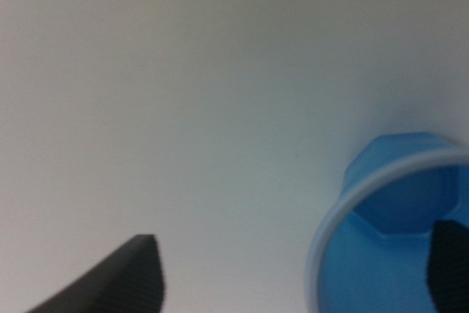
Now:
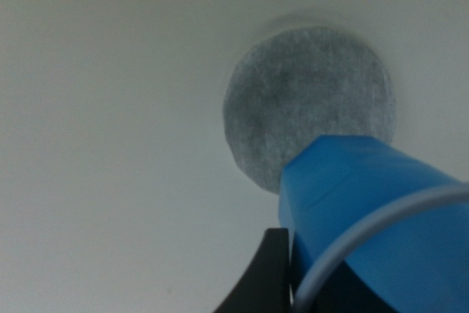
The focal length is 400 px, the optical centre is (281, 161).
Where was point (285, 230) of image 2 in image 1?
on the gripper
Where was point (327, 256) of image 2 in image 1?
on the gripper
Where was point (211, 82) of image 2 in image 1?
out of view
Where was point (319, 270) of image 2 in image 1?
on the gripper
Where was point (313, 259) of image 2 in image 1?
on the gripper
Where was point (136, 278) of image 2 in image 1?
out of view
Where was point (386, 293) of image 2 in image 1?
on the gripper
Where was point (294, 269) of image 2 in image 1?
on the gripper
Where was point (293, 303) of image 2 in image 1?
on the gripper
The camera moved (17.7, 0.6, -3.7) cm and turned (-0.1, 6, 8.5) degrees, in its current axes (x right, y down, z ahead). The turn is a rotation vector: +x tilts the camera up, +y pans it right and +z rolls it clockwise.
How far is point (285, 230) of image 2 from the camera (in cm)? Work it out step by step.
Match in image 1: it moves with the camera, so can't triangulate
Depth ≈ 11.4 cm
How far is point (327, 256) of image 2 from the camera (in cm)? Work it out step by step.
Match in image 1: it moves with the camera, so can't triangulate
Depth ≈ 9.4 cm
